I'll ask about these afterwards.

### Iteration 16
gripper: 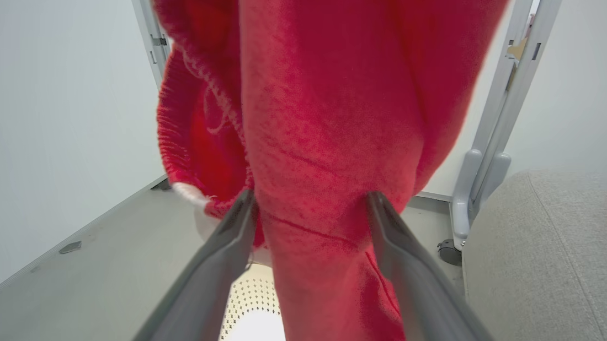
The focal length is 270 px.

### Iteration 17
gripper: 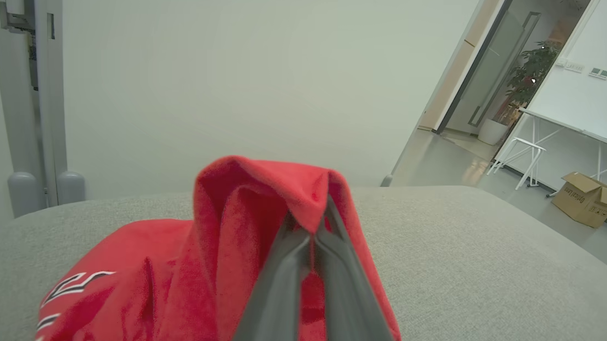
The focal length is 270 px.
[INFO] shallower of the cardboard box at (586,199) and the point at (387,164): The point at (387,164)
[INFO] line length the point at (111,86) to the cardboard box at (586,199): 118 inches
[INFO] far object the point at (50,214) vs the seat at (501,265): The seat at (501,265)
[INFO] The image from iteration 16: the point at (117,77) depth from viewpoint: 28 inches
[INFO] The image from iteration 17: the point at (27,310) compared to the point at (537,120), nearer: The point at (27,310)
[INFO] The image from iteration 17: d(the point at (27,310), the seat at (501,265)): 22 inches
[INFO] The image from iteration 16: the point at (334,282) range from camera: 5 inches
